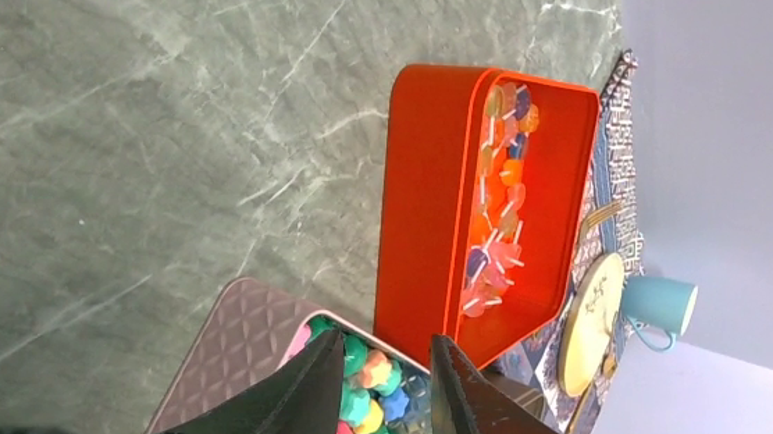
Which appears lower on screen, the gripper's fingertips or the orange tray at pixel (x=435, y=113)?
the gripper's fingertips

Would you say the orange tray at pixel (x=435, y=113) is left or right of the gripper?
right

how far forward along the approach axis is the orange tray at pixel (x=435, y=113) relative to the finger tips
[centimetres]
16.8 cm

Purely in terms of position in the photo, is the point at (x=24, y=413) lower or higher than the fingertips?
lower

